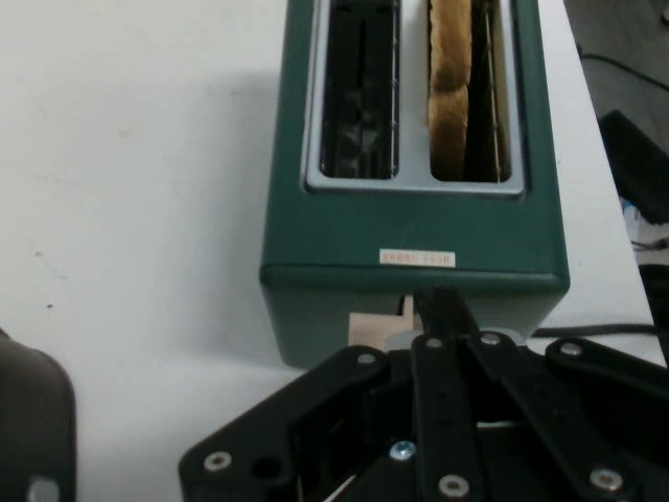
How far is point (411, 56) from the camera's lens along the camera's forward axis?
297 millimetres

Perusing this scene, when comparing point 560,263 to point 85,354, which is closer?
point 560,263

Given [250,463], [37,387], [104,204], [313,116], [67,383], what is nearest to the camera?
[250,463]

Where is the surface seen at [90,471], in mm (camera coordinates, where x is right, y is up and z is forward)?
(-140, -127, 367)

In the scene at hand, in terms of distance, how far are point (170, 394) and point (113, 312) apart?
68 mm

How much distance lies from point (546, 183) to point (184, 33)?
13.73 inches

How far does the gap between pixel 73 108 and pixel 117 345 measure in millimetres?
193

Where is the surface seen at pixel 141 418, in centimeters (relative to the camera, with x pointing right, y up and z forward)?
(-11.5, -10.1, 38.0)

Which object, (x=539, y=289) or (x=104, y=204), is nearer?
(x=539, y=289)

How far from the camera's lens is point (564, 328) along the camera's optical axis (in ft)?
1.320

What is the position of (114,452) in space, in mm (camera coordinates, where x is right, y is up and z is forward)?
(-128, -118, 372)

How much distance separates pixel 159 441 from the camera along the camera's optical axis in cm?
37.4

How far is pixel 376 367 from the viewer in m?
0.141

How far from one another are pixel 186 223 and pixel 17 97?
0.571 ft

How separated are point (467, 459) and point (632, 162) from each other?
111.3cm

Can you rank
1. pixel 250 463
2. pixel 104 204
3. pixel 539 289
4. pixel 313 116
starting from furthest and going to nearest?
1. pixel 104 204
2. pixel 313 116
3. pixel 539 289
4. pixel 250 463

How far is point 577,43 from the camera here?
1.239 meters

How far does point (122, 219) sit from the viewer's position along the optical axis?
438 millimetres

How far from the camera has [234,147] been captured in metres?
0.462

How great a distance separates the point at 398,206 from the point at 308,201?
0.123 ft

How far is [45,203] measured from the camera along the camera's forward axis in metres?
0.443

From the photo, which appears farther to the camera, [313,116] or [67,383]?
[67,383]

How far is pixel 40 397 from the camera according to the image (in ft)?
1.123
